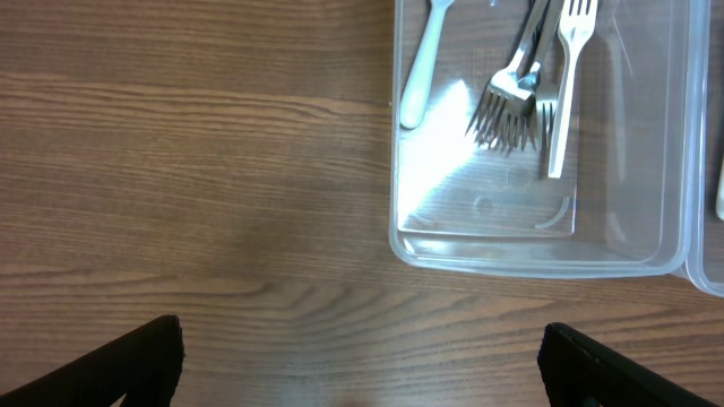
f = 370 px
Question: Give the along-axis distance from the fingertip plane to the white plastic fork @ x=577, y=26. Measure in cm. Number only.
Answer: 27.2

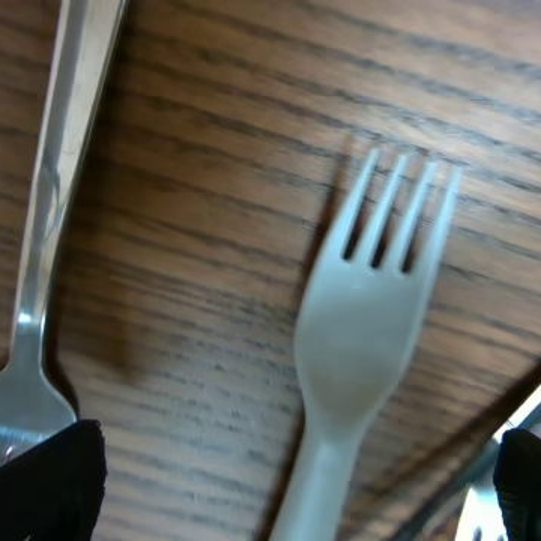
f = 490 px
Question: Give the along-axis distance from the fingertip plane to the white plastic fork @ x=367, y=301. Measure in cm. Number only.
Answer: 2.0

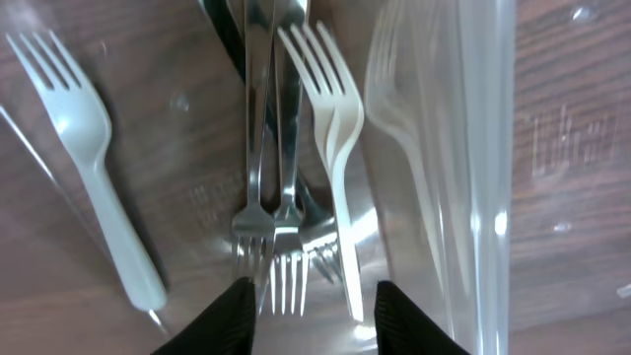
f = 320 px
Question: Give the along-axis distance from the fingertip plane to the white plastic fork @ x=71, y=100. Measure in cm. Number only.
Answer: 6.9

